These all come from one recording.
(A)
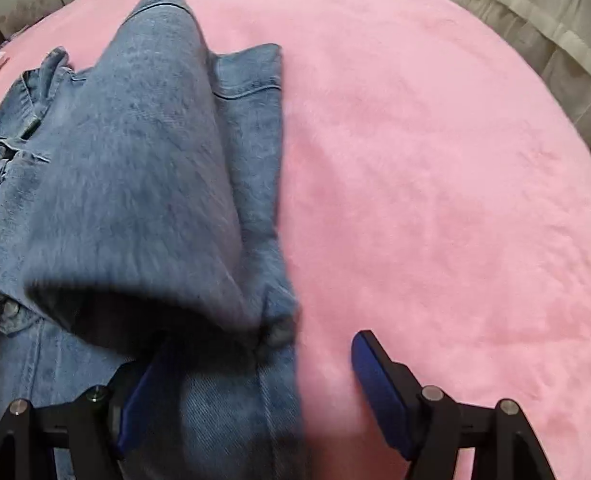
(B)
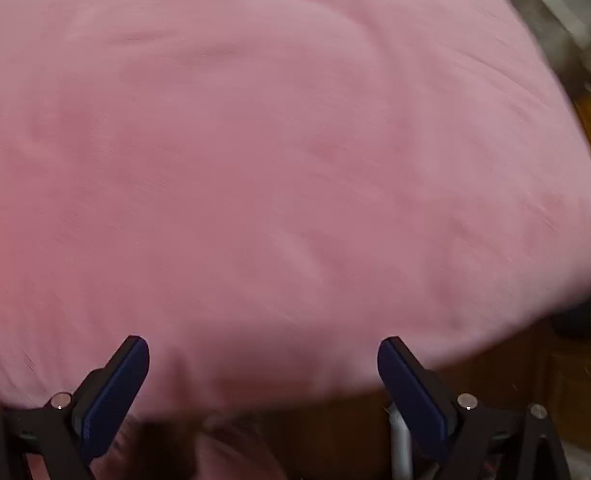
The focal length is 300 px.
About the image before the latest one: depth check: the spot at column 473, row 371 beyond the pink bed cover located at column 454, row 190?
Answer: no
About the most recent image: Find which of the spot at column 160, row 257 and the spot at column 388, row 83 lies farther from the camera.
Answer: the spot at column 388, row 83
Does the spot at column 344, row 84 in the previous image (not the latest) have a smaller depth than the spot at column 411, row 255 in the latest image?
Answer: no
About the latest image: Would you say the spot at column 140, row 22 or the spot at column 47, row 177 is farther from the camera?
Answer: the spot at column 140, row 22
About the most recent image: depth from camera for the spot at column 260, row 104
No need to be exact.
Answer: 157 mm
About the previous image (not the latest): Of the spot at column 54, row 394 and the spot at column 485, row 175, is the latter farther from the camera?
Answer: yes
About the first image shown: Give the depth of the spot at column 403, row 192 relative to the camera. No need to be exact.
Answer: 145 mm
